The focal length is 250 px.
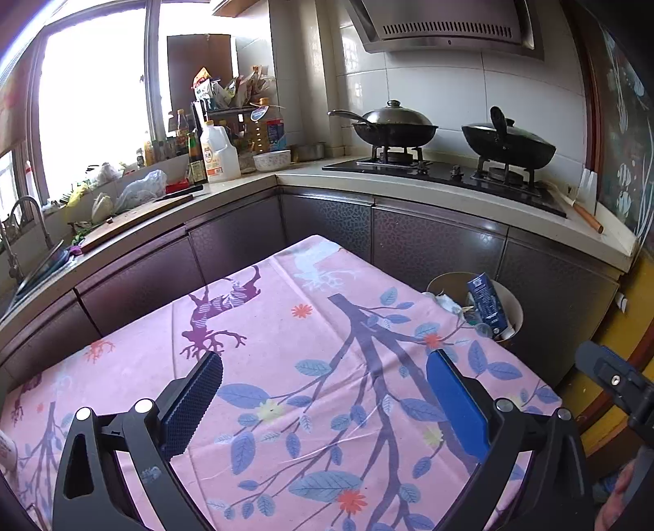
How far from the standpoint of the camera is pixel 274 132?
36.51 inches

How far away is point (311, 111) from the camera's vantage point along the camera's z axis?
1059 mm

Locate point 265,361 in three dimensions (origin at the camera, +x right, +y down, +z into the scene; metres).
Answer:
(-0.078, 0.108, 0.321)

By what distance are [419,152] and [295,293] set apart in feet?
2.222

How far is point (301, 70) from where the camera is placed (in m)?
0.943

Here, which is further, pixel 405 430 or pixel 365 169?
pixel 365 169

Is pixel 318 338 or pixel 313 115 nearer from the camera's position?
pixel 318 338

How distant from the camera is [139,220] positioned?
0.562 meters

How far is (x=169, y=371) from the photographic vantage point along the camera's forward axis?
30.6 cm

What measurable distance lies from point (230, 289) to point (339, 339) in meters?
0.248

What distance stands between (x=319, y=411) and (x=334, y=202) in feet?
2.073

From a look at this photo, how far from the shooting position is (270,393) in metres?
0.279

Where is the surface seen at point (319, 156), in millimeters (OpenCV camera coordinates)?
(-17, -591, 1083)

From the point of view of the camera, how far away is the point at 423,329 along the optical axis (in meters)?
0.337

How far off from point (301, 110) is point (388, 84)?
0.469 meters

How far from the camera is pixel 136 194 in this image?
784 millimetres

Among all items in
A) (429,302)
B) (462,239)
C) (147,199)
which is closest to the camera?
(429,302)

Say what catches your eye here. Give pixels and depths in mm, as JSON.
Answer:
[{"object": "kitchen counter", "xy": [450, 192], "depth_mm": 507}, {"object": "dark blue carton", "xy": [487, 302], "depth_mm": 391}, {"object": "round beige trash bin", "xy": [516, 315], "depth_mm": 393}, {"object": "tabletop", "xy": [286, 327], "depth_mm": 371}]
